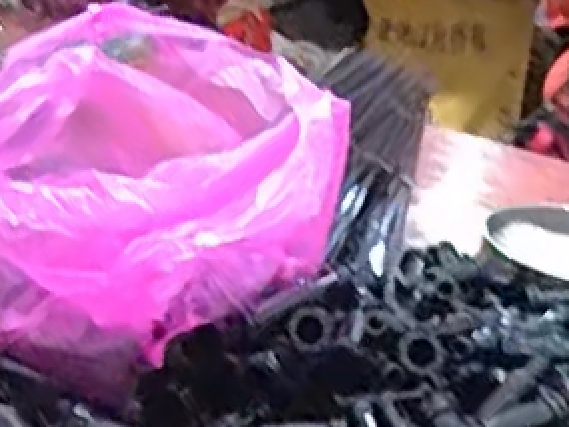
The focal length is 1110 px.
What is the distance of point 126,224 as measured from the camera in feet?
1.88

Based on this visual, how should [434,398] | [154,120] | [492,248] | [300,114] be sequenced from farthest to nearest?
[492,248] > [154,120] > [300,114] > [434,398]

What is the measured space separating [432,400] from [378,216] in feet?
1.05

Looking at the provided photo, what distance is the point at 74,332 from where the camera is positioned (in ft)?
1.95

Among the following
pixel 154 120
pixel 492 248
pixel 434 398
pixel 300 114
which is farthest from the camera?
pixel 492 248

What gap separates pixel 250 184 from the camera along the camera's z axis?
61.1cm

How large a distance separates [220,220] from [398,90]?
620mm

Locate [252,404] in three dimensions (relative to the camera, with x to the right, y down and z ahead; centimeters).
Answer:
(-1.7, 10.2, 59.8)

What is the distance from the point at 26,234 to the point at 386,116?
0.59 m

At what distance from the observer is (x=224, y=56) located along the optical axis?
2.611ft

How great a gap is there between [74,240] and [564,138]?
1309 mm

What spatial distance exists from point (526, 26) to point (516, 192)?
1676mm

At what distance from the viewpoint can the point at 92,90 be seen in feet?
2.37

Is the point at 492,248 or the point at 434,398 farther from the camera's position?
the point at 492,248

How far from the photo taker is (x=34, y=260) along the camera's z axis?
1.944 ft

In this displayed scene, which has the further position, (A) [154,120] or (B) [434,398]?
(A) [154,120]

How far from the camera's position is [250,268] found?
0.65 meters

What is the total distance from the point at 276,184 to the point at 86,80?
178 mm

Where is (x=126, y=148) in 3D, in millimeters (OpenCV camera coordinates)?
(-109, -45, 763)

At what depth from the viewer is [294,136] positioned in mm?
639

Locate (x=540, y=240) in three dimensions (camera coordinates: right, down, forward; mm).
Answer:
(202, 21, 898)

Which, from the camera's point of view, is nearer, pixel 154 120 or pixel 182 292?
pixel 182 292

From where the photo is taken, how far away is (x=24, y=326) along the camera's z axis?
0.60 m
